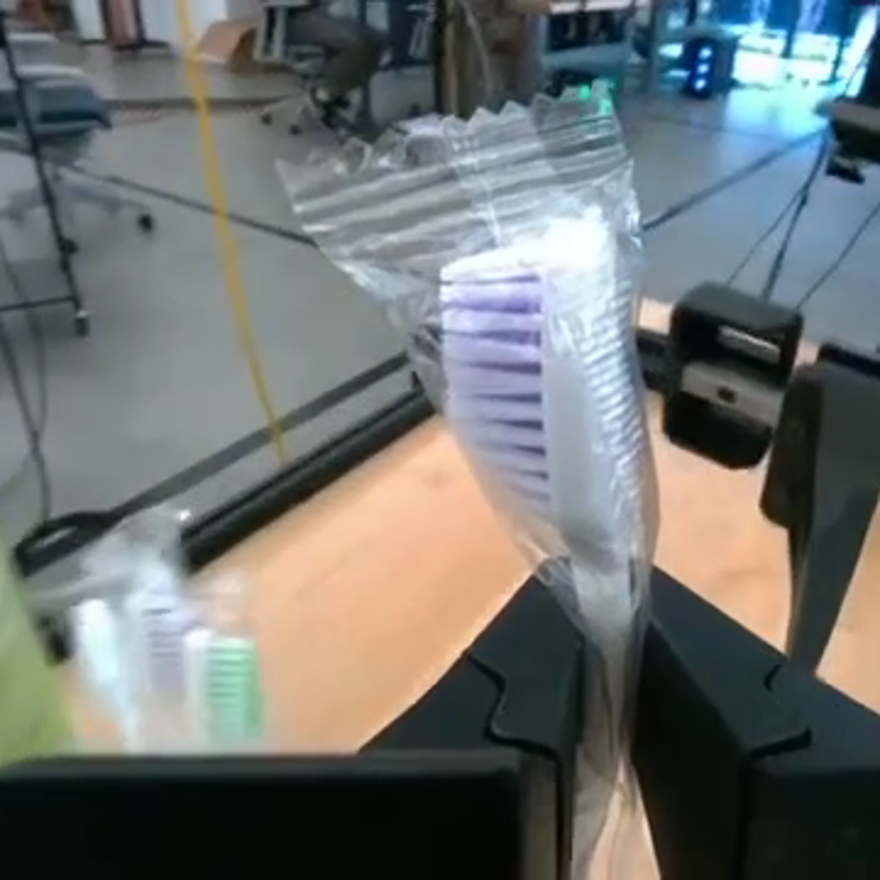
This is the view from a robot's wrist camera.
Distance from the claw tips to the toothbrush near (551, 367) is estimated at 1.5 in.
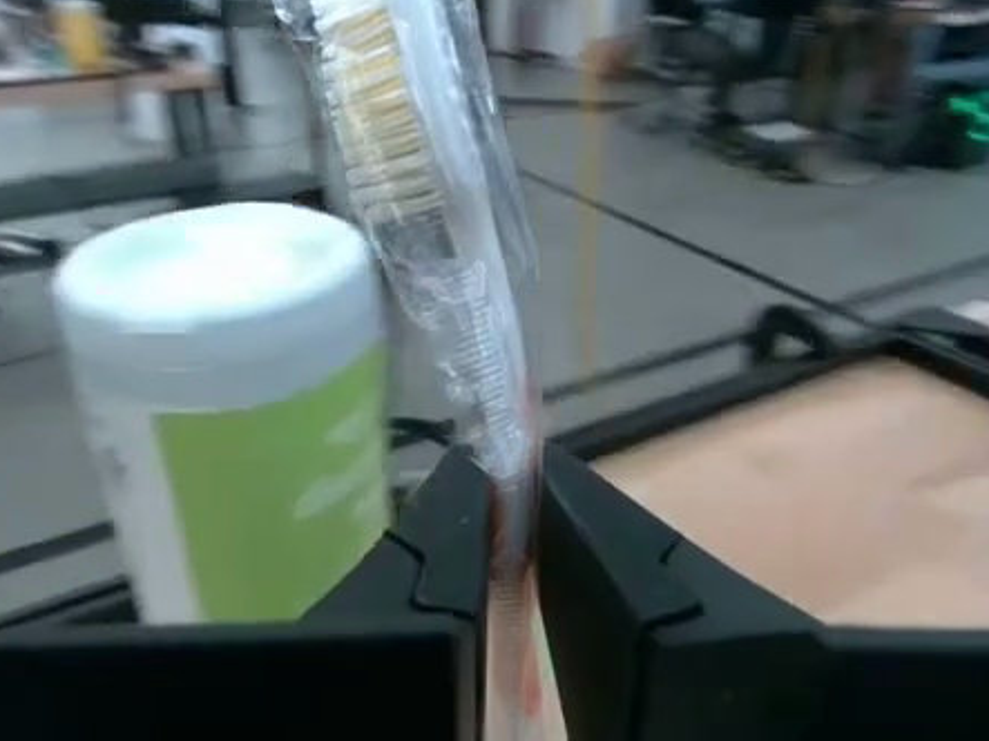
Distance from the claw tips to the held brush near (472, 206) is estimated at 1.7 in.
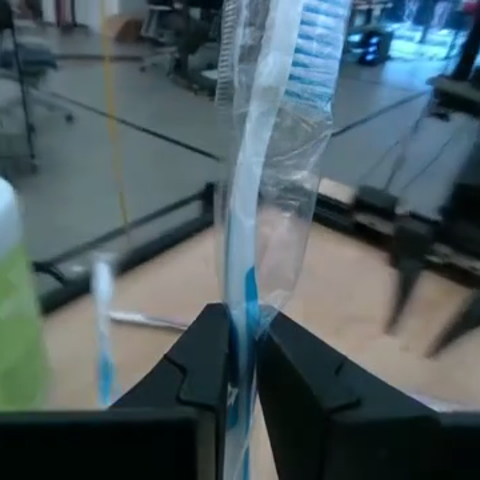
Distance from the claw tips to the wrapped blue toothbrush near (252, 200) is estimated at 1.2 in.
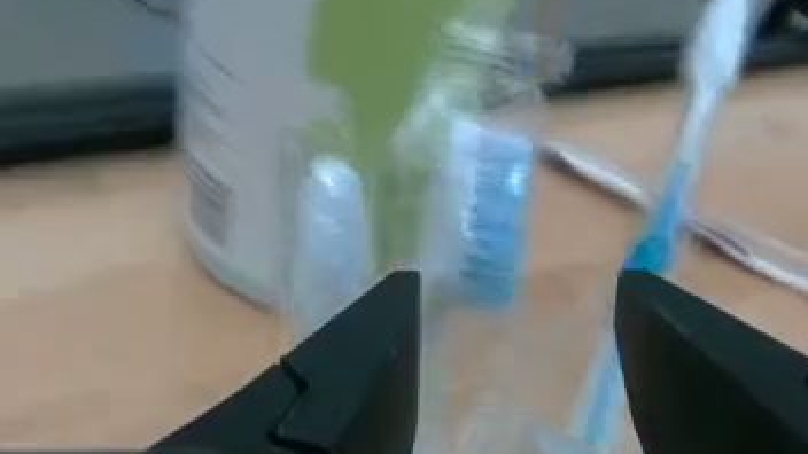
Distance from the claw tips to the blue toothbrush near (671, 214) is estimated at 4.9 in.
